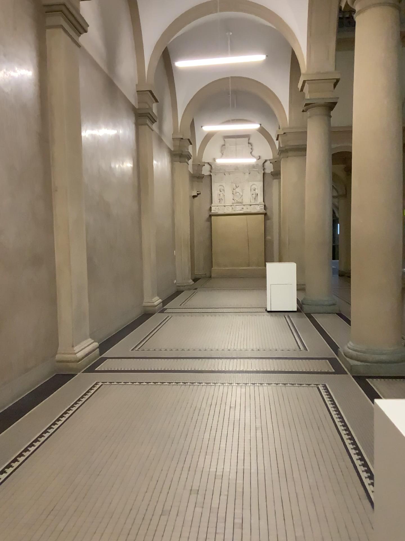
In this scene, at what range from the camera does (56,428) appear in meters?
3.59

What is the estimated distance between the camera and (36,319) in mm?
4832

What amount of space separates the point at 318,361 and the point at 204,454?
2291mm

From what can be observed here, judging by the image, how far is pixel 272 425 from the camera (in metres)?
3.56

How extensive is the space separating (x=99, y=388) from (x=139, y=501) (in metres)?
2.06

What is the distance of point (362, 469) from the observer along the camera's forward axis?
270 cm

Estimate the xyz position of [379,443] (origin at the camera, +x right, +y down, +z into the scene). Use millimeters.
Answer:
(489, 484, 1244)

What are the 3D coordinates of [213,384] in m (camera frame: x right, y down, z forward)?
(0.10, 1.18, 4.59)

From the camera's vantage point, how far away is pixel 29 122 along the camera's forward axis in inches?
179

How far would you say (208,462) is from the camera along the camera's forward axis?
9.74 feet

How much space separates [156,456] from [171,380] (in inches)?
66.3

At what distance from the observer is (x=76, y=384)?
4637mm

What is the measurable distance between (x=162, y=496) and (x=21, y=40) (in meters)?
4.23

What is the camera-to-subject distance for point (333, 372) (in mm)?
4719

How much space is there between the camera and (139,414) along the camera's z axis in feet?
12.6

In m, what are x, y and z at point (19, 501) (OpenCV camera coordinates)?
(-1.07, 1.35, 2.61)
